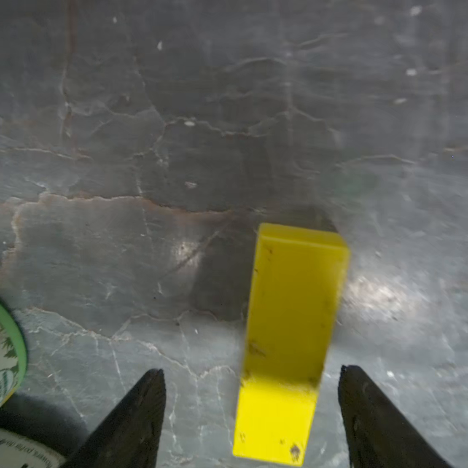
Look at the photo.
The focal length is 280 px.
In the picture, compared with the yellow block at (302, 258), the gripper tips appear lower.
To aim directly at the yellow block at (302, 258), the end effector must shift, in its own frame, up.
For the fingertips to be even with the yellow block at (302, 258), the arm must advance 1 centimetre.
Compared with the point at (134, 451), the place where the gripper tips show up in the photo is higher.
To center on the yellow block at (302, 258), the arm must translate right.
